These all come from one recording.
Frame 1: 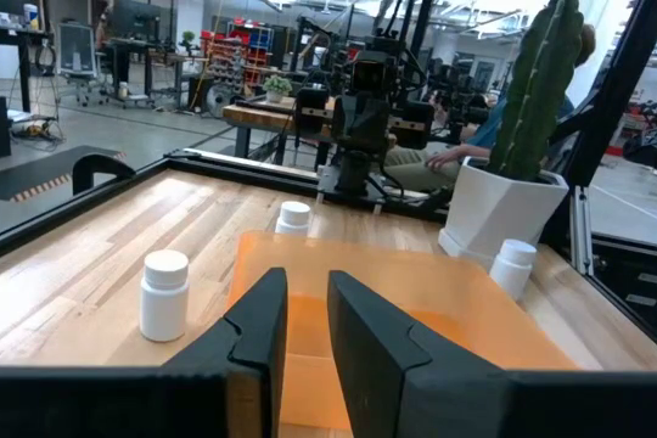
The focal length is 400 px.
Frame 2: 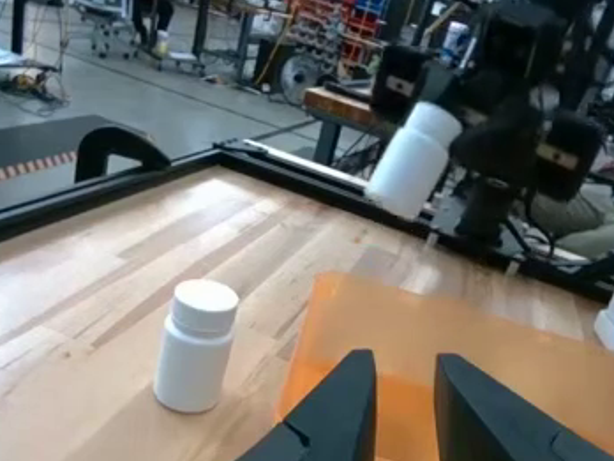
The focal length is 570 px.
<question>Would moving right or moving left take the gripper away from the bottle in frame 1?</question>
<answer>Right.</answer>
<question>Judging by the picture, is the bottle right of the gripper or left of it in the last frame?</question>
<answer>Left.</answer>
